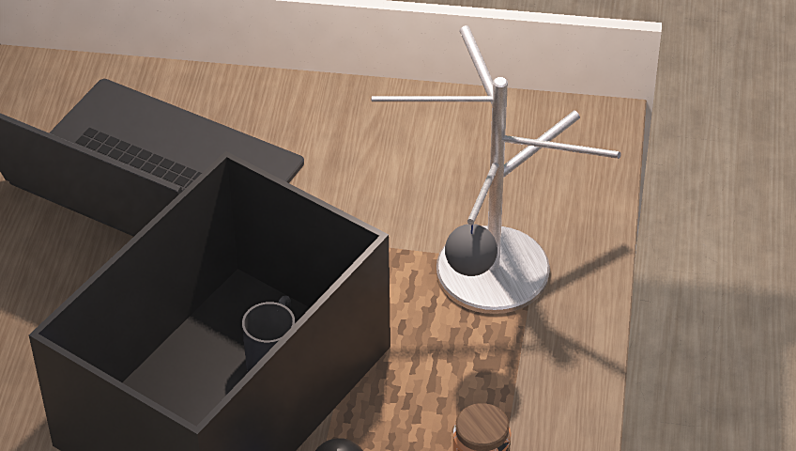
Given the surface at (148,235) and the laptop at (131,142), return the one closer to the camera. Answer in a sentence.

The closer one is the surface at (148,235).

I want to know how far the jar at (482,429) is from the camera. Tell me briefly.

About 8.2ft from the camera.

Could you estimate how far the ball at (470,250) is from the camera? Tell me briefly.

Depth: 8.4ft.

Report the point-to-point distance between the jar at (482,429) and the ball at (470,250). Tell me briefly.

Just about 0.7ft.

